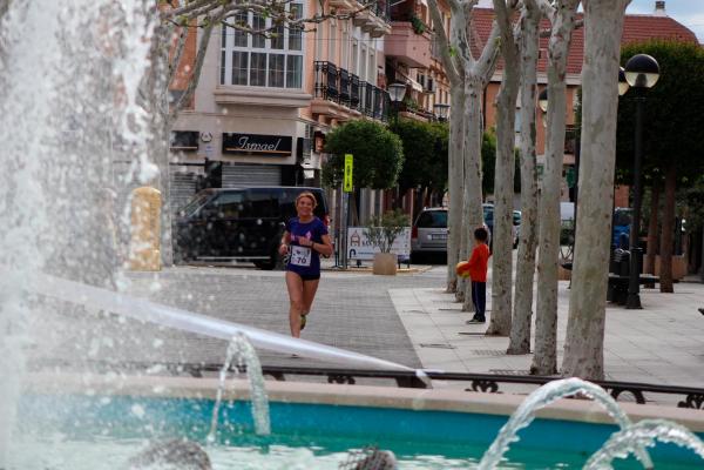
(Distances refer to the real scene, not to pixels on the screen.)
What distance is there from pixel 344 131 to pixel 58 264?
29401mm

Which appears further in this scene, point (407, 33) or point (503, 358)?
point (407, 33)

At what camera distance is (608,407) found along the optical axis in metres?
8.92

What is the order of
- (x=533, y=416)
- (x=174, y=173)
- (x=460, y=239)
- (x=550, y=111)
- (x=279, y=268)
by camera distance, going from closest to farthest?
1. (x=533, y=416)
2. (x=550, y=111)
3. (x=460, y=239)
4. (x=279, y=268)
5. (x=174, y=173)

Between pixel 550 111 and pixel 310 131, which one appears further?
pixel 310 131

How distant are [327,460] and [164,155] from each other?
31.0 m

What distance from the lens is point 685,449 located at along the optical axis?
9.29m

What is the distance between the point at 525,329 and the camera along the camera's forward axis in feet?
56.2

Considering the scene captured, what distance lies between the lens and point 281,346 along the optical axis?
52.6 feet

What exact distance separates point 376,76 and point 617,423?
196 feet

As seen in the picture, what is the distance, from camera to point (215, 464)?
28.7 feet

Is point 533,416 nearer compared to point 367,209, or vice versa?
point 533,416

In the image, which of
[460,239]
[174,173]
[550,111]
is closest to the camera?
[550,111]

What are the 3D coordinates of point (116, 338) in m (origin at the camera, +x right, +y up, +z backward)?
(-2.48, -1.10, -17.22)

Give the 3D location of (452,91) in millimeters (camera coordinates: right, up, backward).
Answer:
(1778, 2548, -28938)

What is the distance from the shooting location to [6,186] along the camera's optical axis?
364 inches

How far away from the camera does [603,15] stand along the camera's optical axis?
41.8 ft

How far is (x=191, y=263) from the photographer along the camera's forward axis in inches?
1592

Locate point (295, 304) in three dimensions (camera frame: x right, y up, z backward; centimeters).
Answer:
(-55, -68, -1582)

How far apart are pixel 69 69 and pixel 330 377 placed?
2911 mm

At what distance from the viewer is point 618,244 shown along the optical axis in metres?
46.8

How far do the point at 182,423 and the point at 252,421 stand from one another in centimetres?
44

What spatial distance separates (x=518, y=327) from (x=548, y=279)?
2381 mm
